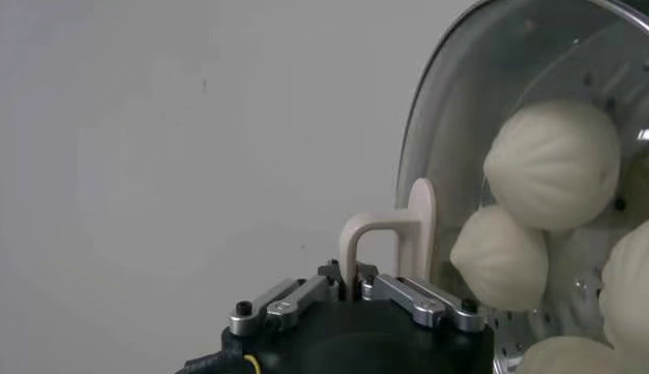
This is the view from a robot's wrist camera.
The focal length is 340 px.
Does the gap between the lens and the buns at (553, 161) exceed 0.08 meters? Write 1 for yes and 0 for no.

1

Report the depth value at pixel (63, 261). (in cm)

49.2

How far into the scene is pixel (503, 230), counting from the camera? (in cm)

23.4

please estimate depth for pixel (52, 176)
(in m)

0.480

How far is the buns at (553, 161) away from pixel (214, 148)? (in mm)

404

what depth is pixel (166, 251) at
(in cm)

48.8

